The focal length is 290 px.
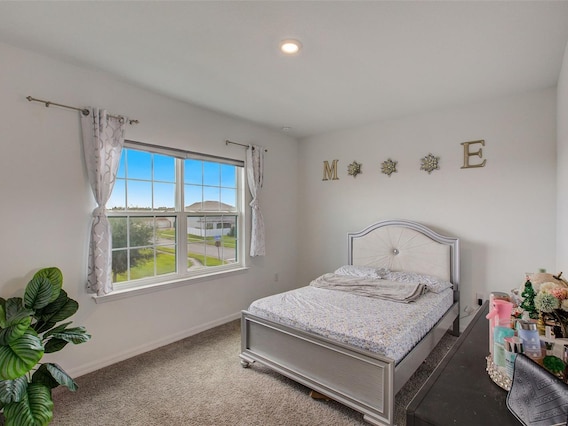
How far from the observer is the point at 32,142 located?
2.19 metres

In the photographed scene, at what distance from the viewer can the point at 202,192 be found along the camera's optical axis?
3398mm

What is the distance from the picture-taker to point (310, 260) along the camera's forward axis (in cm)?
444

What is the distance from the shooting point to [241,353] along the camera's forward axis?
2.55m

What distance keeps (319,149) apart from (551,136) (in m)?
2.57

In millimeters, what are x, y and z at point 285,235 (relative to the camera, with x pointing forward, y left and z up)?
(4363, -24, -334)

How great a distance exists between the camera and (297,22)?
178 centimetres

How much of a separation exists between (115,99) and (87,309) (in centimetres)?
179

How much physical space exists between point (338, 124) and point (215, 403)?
10.9ft

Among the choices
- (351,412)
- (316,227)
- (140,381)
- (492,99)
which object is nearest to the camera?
(351,412)

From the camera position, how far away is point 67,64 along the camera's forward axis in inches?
91.7

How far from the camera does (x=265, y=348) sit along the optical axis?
241 cm

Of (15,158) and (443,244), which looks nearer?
(15,158)

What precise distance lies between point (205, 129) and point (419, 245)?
2.73 metres

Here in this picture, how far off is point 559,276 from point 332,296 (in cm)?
167

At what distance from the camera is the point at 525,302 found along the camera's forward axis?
1221 millimetres

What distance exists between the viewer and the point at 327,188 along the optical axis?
4.27 meters

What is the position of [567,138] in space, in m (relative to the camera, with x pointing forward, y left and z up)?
(2.06, -2.01, 0.53)

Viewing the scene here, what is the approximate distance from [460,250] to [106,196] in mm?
3527

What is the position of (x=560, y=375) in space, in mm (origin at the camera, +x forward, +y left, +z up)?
(876, -834, -490)

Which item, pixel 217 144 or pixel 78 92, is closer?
pixel 78 92

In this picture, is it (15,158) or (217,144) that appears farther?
(217,144)

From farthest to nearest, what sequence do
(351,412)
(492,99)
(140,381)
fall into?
1. (492,99)
2. (140,381)
3. (351,412)
